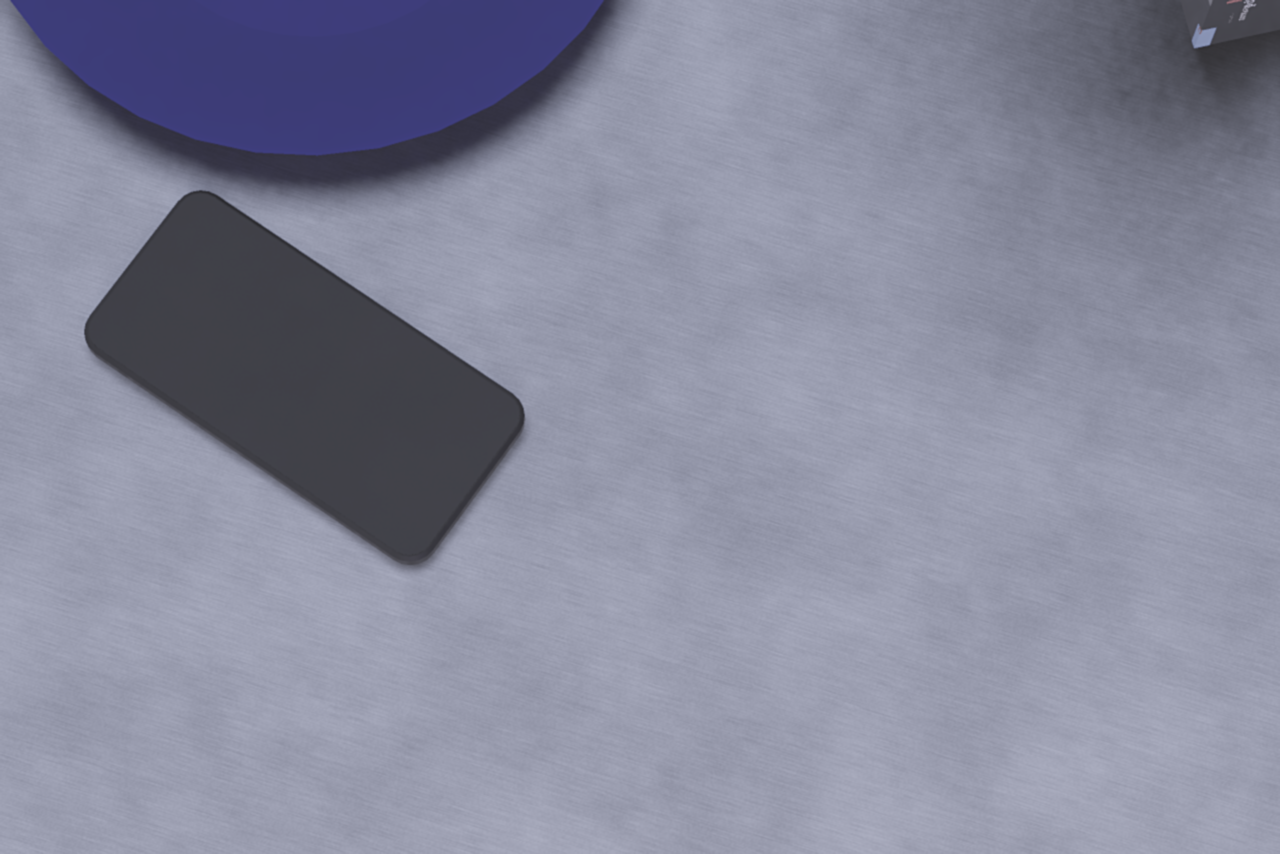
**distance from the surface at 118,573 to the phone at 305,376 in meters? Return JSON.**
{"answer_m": 0.10}

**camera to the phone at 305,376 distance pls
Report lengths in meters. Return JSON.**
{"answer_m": 1.40}

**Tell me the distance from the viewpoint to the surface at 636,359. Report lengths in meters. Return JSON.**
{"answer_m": 1.41}

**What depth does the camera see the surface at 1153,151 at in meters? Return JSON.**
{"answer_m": 1.44}

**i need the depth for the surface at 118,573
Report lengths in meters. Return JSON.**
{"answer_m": 1.39}

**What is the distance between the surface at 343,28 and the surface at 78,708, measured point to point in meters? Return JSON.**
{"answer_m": 0.27}

